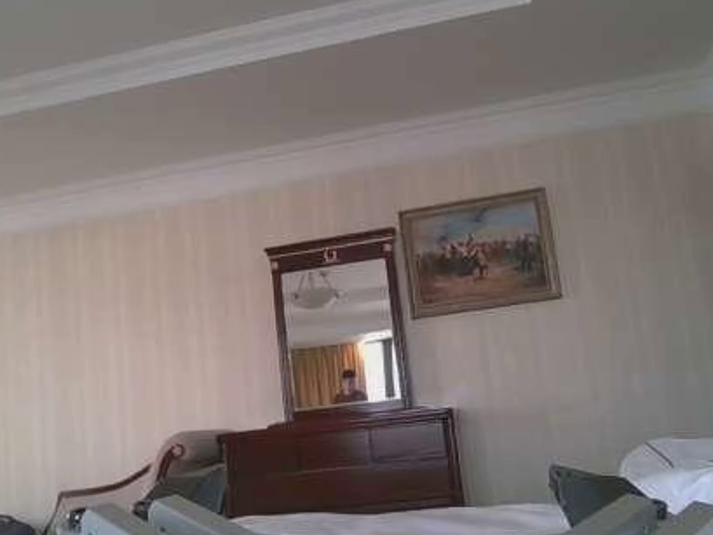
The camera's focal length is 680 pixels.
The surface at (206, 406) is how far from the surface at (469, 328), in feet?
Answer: 5.0
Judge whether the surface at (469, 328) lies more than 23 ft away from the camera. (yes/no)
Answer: no
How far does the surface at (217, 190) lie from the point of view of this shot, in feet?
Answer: 13.2
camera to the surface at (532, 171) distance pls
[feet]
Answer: 12.1
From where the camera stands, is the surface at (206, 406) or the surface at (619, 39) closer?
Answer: surface at (619, 39)
